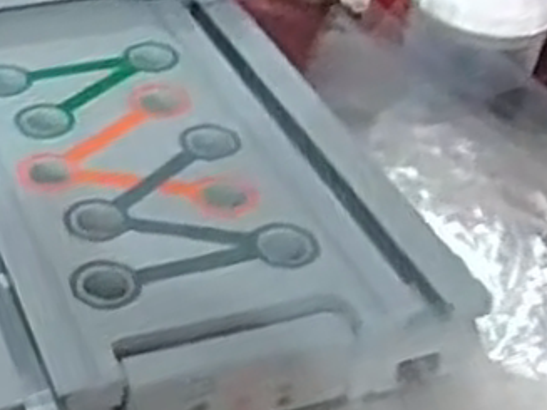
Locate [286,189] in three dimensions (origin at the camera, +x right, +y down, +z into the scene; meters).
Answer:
(0.008, -0.009, 0.740)

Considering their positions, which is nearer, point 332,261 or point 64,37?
point 332,261

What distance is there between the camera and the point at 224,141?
0.784 meters

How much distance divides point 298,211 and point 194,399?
0.140 m

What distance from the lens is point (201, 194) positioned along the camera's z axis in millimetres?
740

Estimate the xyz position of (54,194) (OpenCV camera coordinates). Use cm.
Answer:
(-13.2, -0.6, 71.9)

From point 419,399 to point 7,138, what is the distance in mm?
298

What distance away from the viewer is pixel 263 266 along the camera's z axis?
2.257 feet

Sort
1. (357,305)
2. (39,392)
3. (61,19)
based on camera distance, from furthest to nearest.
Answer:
(61,19) → (357,305) → (39,392)

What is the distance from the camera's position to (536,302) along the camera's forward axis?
0.765 m

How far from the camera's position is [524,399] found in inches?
27.62

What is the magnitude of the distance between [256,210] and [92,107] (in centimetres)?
15.1

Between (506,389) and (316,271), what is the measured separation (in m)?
0.125

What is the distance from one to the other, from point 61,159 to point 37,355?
0.557ft

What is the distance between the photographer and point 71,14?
87.4cm

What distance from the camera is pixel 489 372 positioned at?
2.345ft

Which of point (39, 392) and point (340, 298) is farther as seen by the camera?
point (340, 298)

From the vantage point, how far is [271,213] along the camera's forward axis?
72.2cm

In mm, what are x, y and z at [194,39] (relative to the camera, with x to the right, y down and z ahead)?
(-58, -122, 880)

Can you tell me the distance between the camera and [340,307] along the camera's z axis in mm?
679

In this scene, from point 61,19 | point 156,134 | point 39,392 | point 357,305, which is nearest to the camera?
point 39,392

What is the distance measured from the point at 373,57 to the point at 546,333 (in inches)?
9.44
